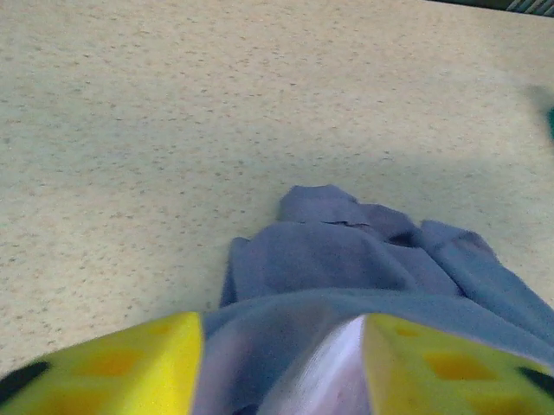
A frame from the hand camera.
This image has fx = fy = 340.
Prompt: Compare the depth of point (463, 225) and point (373, 338). Which is farther?
Response: Point (463, 225) is farther.

Prompt: is the camera less than 0.13 m away from point (165, 303)
Return a boolean.
Response: false

Prompt: Does the gap between the lens and point (539, 165) exceed 0.6 m? Return a boolean.
Response: false

Prompt: Depth-wise, point (134, 124) or point (24, 221): which comes first?
Response: Should be point (24, 221).

Prompt: Please tell me the depth of point (135, 159) as seen from the camera. I need it in m.
Response: 0.320 m from the camera.

Prompt: Q: distance between point (135, 159) and point (24, 221), in m?
Response: I get 0.105 m.

